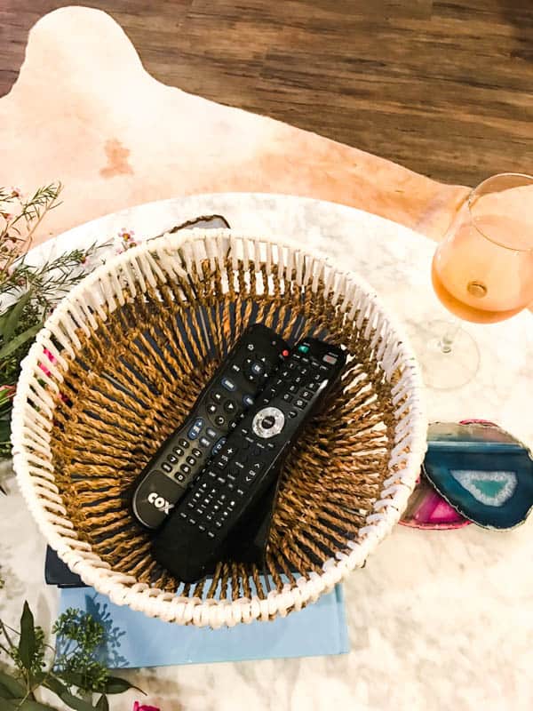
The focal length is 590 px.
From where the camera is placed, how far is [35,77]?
55.2 inches

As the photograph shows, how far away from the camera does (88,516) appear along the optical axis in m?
0.53

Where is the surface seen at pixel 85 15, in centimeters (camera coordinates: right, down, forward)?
(-47, -88, 153)

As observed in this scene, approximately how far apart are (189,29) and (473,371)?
135 centimetres

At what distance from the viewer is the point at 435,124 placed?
4.75ft

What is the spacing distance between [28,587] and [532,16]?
6.11 ft

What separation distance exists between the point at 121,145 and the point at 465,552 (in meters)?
1.06

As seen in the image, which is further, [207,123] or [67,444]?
[207,123]

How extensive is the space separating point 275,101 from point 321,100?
114 millimetres

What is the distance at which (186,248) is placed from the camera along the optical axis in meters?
0.61

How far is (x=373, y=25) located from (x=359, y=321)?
1342mm

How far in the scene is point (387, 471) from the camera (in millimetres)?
515

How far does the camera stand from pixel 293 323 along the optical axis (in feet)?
2.09

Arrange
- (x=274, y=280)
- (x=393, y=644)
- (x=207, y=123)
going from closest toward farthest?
(x=393, y=644), (x=274, y=280), (x=207, y=123)

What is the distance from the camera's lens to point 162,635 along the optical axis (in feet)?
1.72

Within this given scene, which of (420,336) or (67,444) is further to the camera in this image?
(420,336)

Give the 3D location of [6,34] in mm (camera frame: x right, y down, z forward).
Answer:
(-686, -848, 1564)

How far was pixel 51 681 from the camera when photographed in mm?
478

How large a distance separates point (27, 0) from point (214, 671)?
177 centimetres

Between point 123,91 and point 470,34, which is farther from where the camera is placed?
point 470,34

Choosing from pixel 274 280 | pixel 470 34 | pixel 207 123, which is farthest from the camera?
pixel 470 34

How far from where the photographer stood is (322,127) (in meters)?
1.41

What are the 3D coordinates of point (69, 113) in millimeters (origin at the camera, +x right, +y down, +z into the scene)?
(-438, -539, 1318)
